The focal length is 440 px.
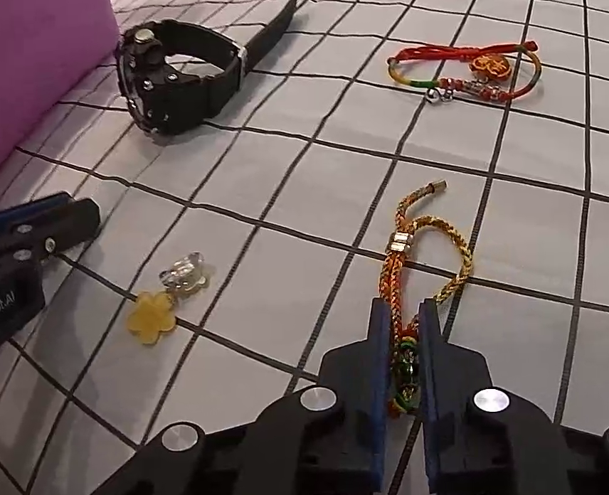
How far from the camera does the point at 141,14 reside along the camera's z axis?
1.140 ft

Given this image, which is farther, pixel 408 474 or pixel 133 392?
pixel 133 392

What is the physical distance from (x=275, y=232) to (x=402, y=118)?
7.8 cm

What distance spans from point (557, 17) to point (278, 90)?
18.5 centimetres

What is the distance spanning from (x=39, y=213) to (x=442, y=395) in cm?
16.6

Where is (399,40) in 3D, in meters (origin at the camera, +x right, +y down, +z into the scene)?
(0.050, -0.117, 0.225)

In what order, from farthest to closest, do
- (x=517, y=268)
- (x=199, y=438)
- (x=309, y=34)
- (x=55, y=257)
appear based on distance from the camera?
(x=309, y=34)
(x=55, y=257)
(x=517, y=268)
(x=199, y=438)

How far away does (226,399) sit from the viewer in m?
0.131

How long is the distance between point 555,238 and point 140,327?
0.153 m

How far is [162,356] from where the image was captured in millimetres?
144

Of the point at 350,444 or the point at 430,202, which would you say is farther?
the point at 430,202

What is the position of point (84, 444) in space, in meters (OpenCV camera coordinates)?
(-0.082, 0.070, 0.131)

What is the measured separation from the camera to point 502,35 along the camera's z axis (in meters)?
0.213

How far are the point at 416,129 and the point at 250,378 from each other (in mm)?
122

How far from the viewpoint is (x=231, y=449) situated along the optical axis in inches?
2.85

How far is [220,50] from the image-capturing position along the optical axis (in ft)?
0.714

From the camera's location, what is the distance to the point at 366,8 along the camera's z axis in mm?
256

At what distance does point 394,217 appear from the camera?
155 mm

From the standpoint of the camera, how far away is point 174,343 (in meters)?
0.146

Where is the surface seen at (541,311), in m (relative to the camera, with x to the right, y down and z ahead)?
(0.073, 0.021, 0.121)

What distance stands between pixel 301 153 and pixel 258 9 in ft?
0.554

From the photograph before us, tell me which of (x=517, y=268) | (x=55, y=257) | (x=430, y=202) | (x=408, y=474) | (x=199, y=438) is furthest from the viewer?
(x=55, y=257)

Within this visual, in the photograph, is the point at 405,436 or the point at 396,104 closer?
the point at 405,436
